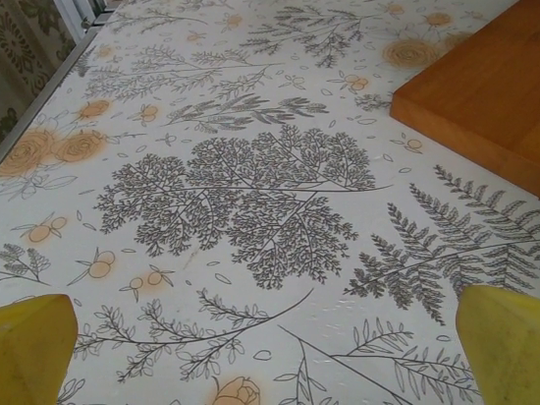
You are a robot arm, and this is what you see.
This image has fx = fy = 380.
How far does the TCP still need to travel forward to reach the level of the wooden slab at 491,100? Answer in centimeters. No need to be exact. 14
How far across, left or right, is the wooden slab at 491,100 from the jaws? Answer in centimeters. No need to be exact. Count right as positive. +13
